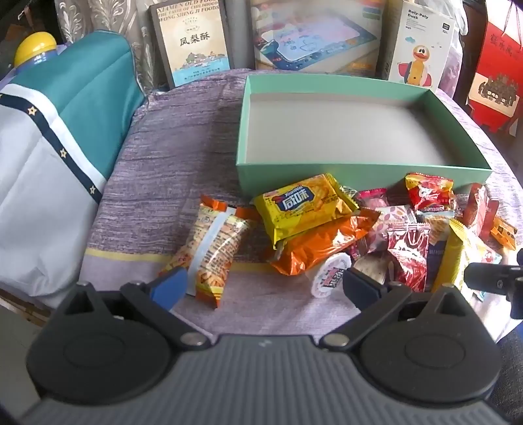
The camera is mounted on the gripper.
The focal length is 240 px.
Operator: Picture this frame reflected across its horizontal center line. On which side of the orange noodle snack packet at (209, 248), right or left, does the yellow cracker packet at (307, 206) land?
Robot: Right
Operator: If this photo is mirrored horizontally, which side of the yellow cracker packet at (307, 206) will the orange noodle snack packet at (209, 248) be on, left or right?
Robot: Right
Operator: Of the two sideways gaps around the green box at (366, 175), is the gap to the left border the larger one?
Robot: Yes
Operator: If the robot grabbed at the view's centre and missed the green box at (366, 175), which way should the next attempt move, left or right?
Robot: Right
